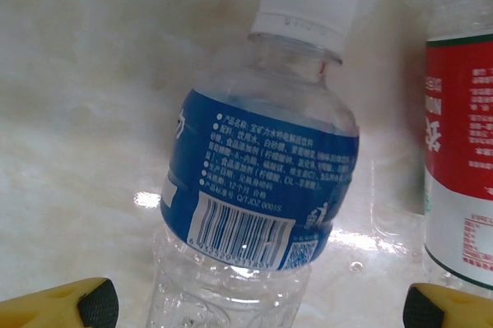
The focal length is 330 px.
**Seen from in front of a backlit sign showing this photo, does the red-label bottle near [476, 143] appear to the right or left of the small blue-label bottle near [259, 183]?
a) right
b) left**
a) right

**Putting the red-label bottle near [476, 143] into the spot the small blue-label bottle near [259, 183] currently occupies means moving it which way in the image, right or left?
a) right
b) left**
b) left

